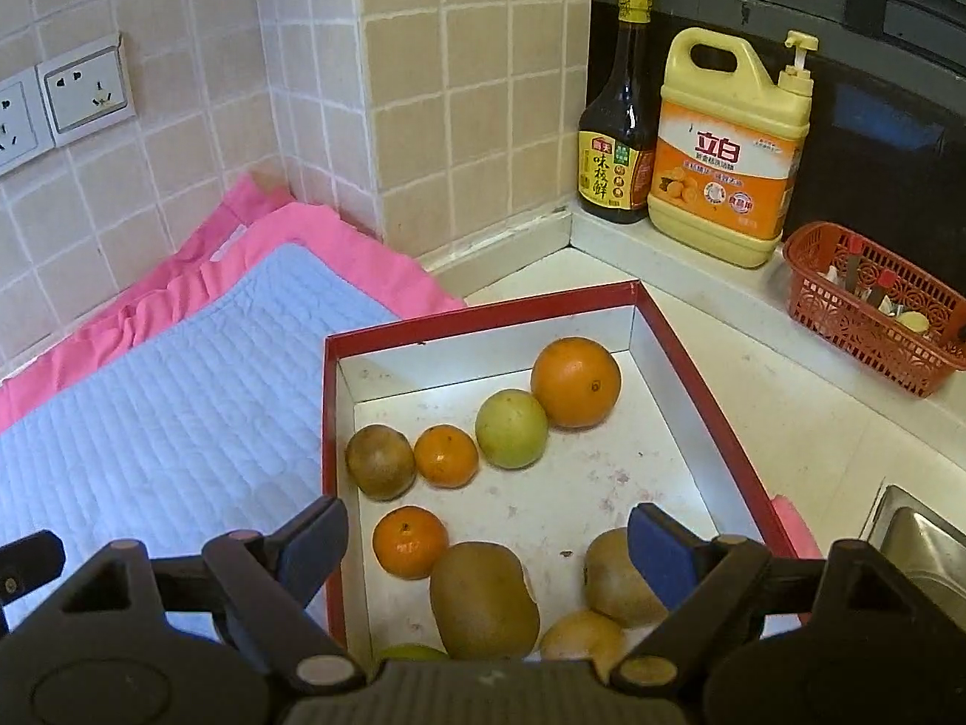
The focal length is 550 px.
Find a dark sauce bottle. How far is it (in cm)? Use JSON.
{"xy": [621, 134], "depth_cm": 50.5}
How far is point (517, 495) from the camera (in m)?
0.333
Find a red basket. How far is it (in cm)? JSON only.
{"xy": [873, 318], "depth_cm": 36.6}
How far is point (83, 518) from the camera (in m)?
0.316
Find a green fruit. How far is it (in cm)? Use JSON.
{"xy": [511, 427], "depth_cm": 32.5}
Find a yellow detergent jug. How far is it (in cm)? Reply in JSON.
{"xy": [732, 163], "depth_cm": 44.8}
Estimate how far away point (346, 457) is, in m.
0.321
